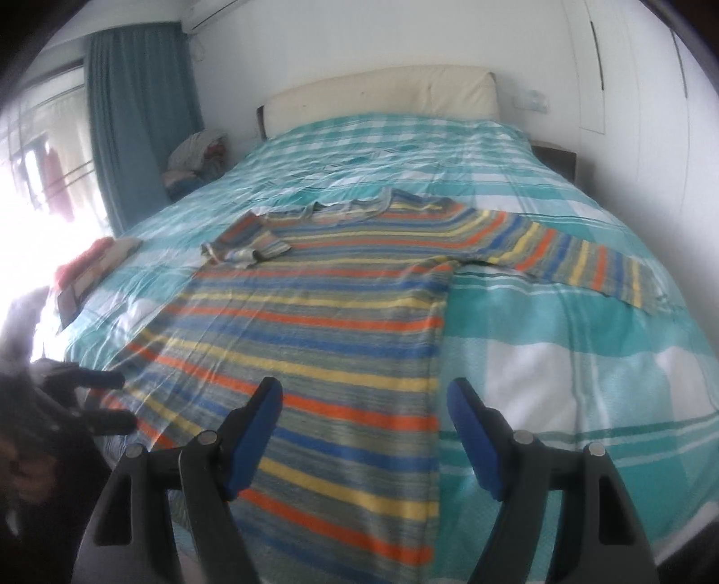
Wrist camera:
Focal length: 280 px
<question>closer to camera: the spot at pixel x=373, y=391 or the spot at pixel x=343, y=301?</question>
<answer>the spot at pixel x=373, y=391</answer>
<question>quick check: the spot at pixel x=485, y=115 or the spot at pixel x=322, y=342 closer to cam?</question>
<answer>the spot at pixel x=322, y=342</answer>
<question>Tell me the distance from the camera to the spot at pixel x=555, y=276. (in cm)</question>
<answer>roughly 24.9 cm</answer>
<question>Camera-to-spot at pixel x=457, y=355 range (cm)?</question>
<answer>roughly 20.0 cm</answer>
